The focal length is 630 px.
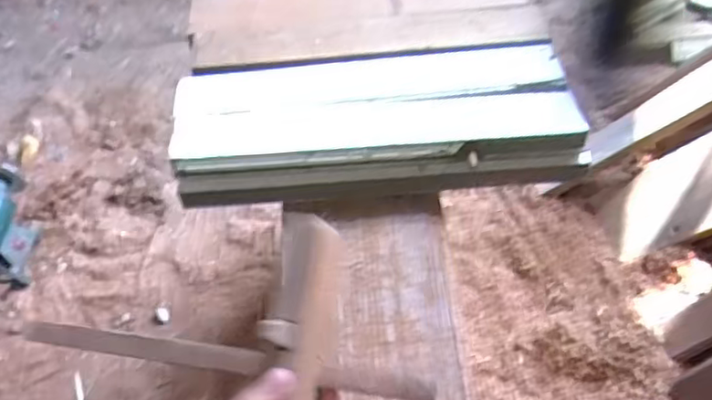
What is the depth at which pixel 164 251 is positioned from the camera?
1593 mm

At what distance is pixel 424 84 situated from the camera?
0.859m

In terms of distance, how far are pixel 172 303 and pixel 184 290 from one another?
4.3 centimetres

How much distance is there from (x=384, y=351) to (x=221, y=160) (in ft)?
0.979

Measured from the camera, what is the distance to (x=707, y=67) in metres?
1.284

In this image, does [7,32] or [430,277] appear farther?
[7,32]

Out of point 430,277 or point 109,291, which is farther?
point 109,291

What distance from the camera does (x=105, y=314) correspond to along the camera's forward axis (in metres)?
1.482

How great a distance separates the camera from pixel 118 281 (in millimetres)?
1536

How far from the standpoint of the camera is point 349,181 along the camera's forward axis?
30.54 inches

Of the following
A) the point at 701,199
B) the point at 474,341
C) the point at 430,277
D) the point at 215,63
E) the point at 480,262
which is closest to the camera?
the point at 430,277

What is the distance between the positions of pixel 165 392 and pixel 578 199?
1.016 m

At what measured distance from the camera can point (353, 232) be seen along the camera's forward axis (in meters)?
0.768

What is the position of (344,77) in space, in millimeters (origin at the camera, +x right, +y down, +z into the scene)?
(-16, -168, 868)

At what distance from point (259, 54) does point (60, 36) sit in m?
1.614

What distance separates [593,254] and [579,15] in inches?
43.34

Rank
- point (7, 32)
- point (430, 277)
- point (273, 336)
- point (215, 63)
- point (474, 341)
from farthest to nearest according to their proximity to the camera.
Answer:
point (7, 32) > point (474, 341) > point (215, 63) > point (430, 277) > point (273, 336)

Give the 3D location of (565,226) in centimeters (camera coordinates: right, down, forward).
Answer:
(46.8, 5.8, 141.5)

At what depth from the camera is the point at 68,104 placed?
196.5 centimetres

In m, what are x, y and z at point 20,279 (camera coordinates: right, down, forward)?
(-0.805, 0.192, 1.522)

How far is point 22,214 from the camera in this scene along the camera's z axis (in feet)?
5.451

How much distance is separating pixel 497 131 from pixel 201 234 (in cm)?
104.8

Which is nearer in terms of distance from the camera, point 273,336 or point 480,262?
point 273,336
